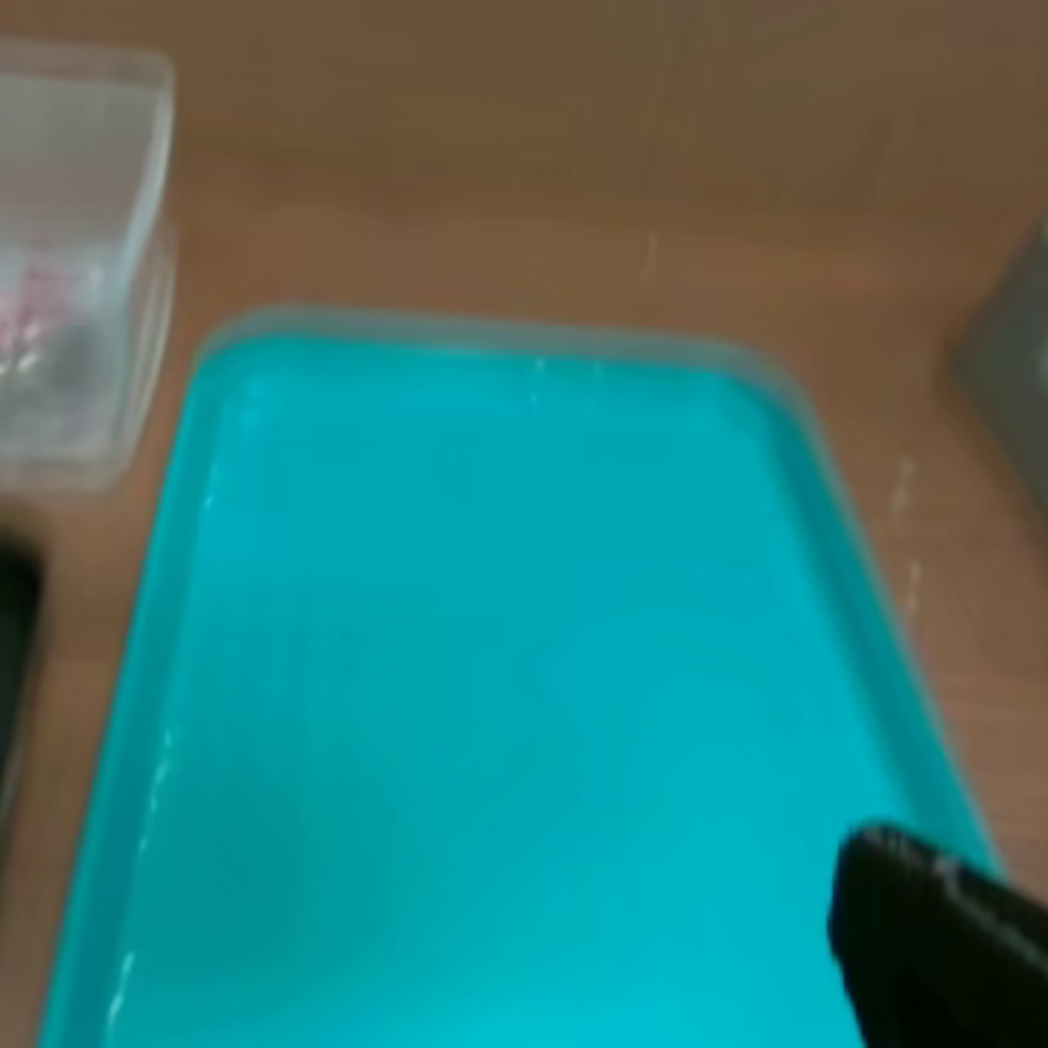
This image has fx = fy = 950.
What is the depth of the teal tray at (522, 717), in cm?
36.4
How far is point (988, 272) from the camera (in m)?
0.61
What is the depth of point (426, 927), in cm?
30.3
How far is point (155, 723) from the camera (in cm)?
33.9
